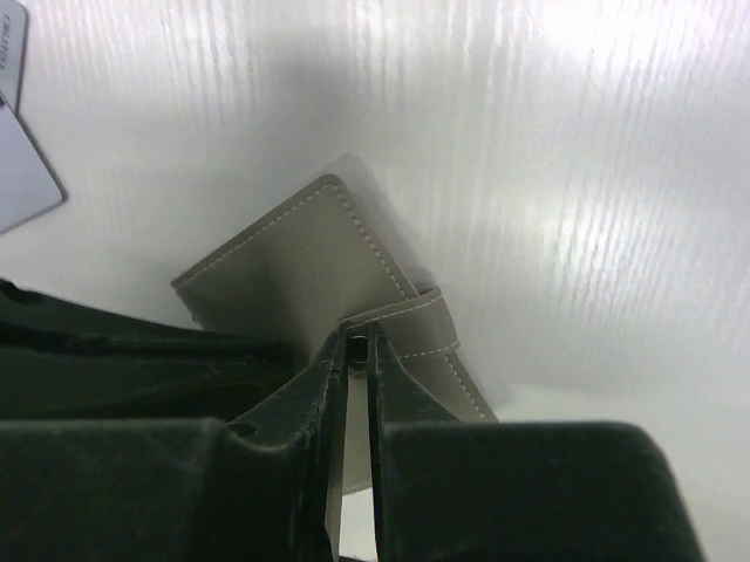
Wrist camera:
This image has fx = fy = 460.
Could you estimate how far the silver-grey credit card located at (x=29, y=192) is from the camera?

17.2 cm

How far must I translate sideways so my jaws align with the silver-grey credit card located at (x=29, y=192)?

left by 12.6 cm

